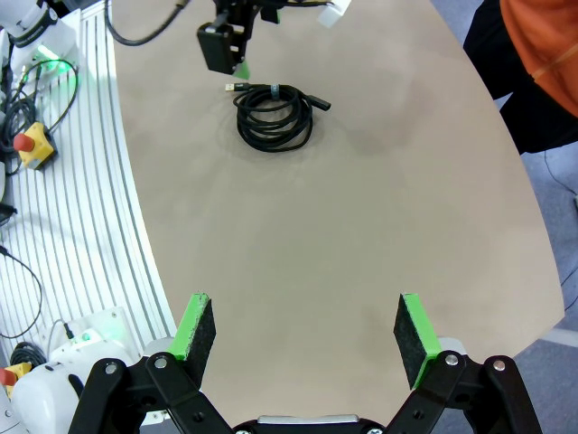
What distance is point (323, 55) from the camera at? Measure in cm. Measured from the camera, point (323, 55) is 47.3cm away.
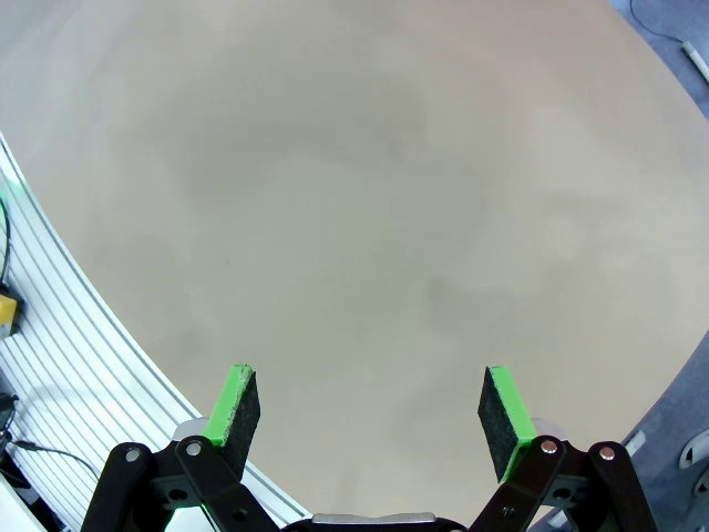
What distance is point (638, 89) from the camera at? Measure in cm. Measured from the camera, point (638, 89) is 30.5cm away.
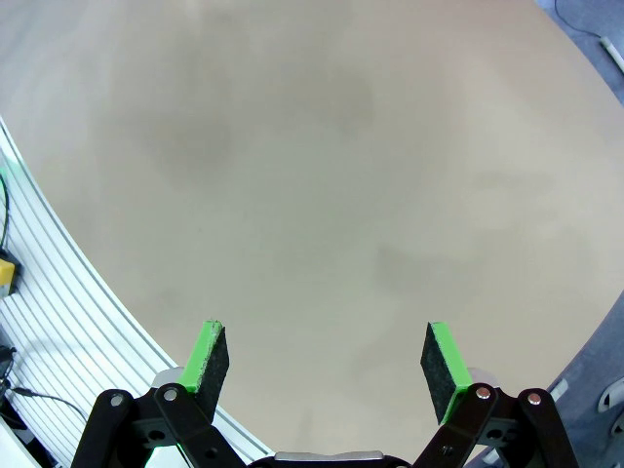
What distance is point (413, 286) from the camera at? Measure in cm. Measured from the camera, point (413, 286) is 32.7cm away.
